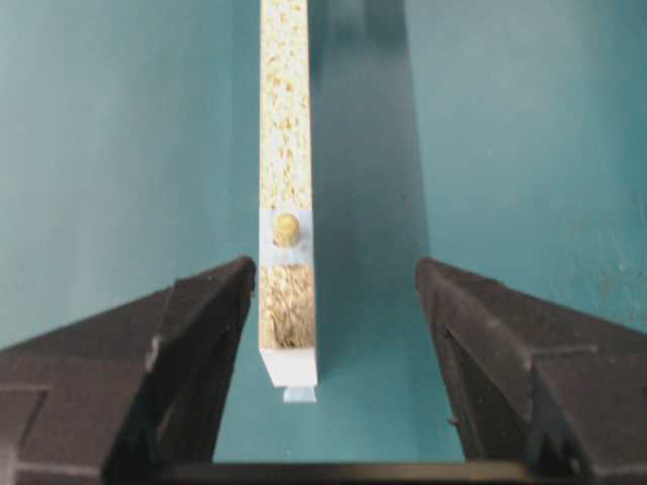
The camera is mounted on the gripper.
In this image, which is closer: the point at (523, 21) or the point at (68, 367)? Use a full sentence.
Comparing the point at (523, 21) and the point at (68, 367), the smaller distance from the camera belongs to the point at (68, 367).
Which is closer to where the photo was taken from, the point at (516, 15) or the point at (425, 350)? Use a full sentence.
Of the point at (516, 15) and the point at (425, 350), the camera is closer to the point at (425, 350).
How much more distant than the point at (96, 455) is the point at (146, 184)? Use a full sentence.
The point at (146, 184) is more remote from the camera than the point at (96, 455) by 0.192 meters.
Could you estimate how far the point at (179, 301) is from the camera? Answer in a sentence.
The camera's distance to the point at (179, 301) comes out to 0.104 meters.
